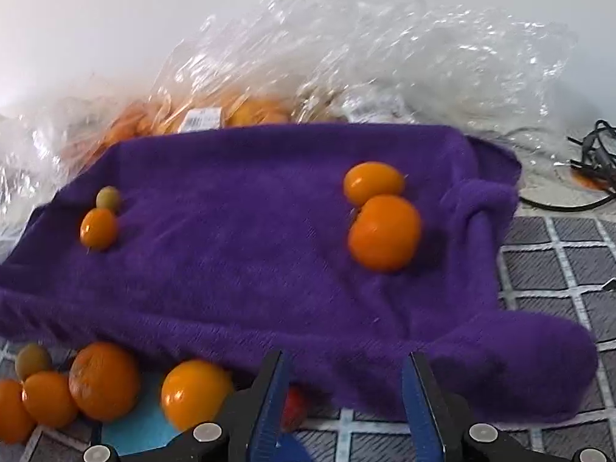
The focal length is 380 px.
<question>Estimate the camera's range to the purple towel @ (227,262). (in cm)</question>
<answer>About 22.5 cm.</answer>
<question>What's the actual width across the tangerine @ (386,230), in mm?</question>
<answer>Around 35 mm across.</answer>
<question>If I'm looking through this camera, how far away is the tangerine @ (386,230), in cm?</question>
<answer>Somewhere near 19.0 cm.</answer>
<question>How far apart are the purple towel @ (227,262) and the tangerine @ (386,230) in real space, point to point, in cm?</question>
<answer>Around 10.2 cm.</answer>
